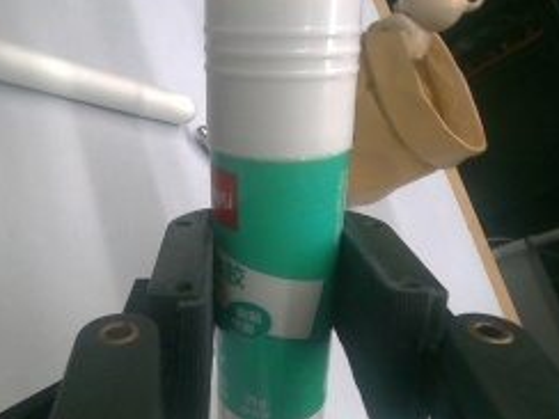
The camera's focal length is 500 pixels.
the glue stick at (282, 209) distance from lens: 8.2 cm.
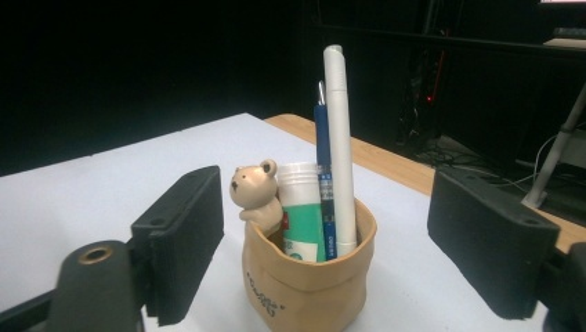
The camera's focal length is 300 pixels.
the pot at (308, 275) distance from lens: 14.4 cm.
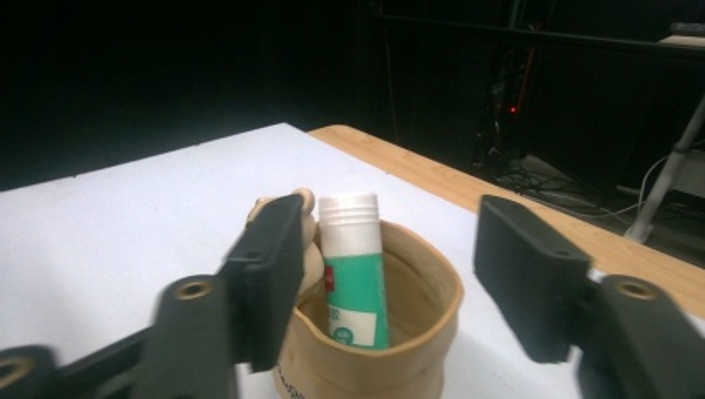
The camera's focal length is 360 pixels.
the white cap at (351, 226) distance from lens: 14.5 cm.
